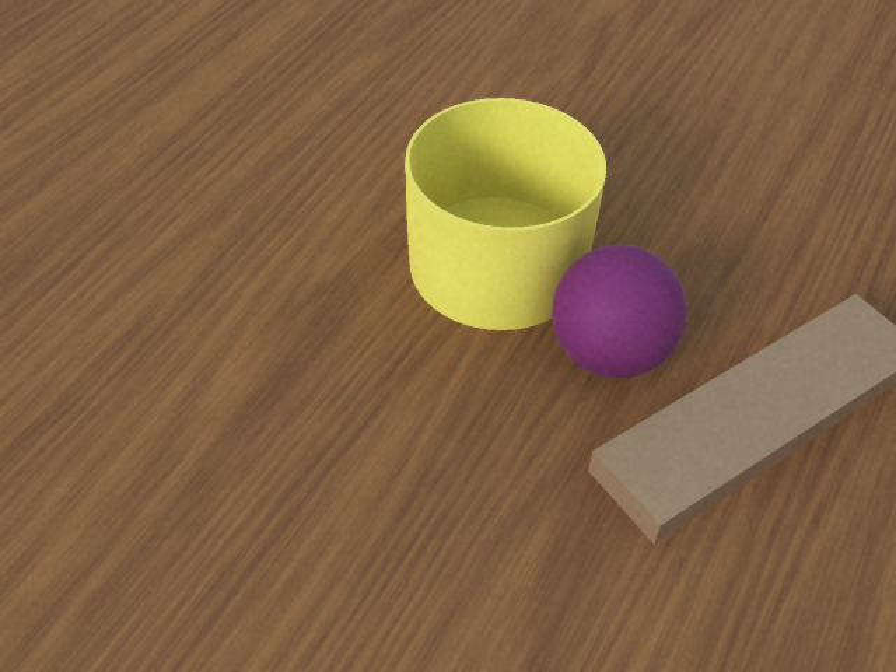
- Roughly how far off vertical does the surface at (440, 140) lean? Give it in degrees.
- 0°
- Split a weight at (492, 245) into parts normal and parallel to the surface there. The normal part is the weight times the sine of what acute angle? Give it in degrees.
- 0°
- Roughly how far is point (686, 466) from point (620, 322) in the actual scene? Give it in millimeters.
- 44 millimeters
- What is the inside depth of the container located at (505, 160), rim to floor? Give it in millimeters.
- 41 millimeters
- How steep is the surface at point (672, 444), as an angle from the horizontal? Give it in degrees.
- 0°
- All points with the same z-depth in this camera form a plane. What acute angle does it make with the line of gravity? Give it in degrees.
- 50°
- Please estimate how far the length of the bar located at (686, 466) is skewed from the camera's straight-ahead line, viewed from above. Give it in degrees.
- 54°
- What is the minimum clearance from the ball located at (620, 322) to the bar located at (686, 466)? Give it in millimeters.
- 12 millimeters
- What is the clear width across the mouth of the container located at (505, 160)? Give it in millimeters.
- 59 millimeters
